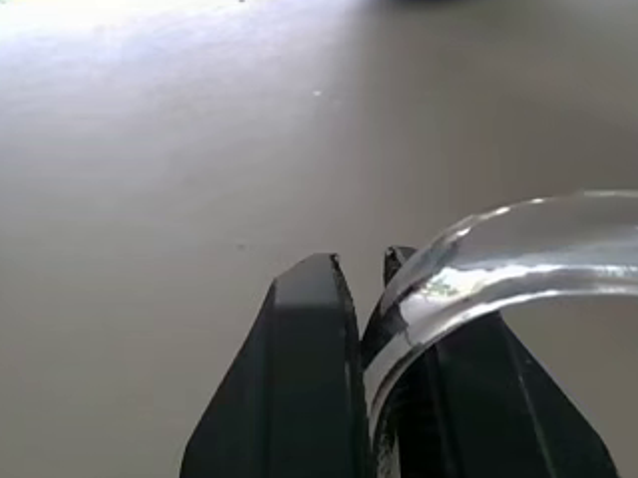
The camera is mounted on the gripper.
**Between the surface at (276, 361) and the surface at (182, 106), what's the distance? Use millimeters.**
approx. 261 millimeters

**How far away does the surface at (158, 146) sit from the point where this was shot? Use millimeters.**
approx. 293 millimeters

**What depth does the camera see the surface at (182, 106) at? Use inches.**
approx. 12.6 inches

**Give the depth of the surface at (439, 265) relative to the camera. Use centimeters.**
approx. 8.5 centimeters

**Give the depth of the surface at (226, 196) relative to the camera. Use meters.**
approx. 0.256 meters

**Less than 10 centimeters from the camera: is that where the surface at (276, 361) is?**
yes

